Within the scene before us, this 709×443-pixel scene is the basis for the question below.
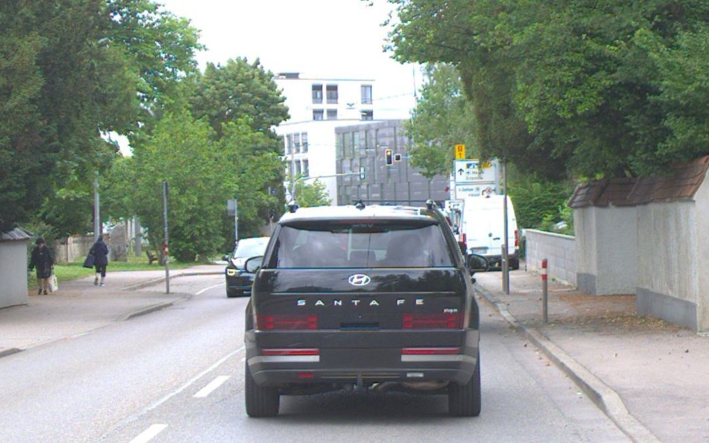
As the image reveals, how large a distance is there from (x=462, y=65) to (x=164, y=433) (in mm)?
17178

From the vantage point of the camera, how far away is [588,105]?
3076cm

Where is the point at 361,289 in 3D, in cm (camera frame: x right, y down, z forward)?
(5, 51, 1743)

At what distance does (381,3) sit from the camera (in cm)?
3486

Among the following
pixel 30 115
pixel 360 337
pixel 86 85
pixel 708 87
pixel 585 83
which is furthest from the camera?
pixel 86 85

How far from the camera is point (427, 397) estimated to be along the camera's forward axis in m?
17.5

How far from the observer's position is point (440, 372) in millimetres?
17605

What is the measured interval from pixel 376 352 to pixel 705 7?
47.5 feet

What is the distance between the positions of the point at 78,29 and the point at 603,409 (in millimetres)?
27132

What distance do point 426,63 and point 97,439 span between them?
18.6 metres

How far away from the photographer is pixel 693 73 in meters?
29.0

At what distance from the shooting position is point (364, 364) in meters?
17.4

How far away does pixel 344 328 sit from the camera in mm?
17385

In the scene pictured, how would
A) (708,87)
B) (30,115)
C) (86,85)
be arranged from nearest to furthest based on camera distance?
(708,87) → (30,115) → (86,85)

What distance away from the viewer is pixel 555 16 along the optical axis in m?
30.7

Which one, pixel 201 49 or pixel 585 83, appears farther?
pixel 201 49

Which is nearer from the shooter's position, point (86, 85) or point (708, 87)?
point (708, 87)

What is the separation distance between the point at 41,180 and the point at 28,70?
8.91 feet

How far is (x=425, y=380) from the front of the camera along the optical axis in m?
17.5

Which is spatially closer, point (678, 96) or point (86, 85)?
point (678, 96)

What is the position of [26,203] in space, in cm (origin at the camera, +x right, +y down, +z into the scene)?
(-640, -34, 4513)

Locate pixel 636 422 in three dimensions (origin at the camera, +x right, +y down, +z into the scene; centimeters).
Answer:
(226, 161, 1867)

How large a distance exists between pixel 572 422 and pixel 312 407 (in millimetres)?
2416
